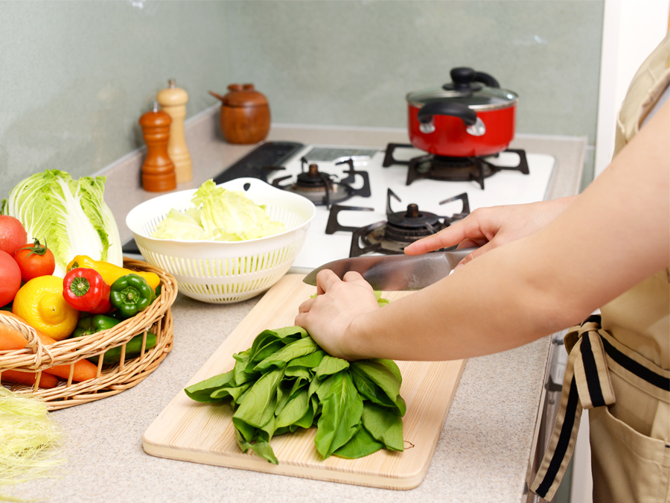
Query: I'm trying to figure out if the green leafy vegetable near (x=308, y=397) or the white plastic colander is closer to the camera. Which?
A: the white plastic colander
B: the green leafy vegetable
Result: B
Query: The white plastic colander near (x=224, y=257) from the napa cabbage near (x=218, y=217), distance?
A: 0.87 m
B: 0.10 m
C: 0.42 m
D: 0.20 m
Result: B
Query: How far away from the viewer does the napa cabbage near (x=218, y=217) sit?
A: 0.73 m
B: 1.33 m
Result: B
Query: How far away does the kitchen knife sit from the point where this was shot?
A: 0.27 m
B: 0.45 m
C: 0.73 m
D: 1.21 m
Result: D
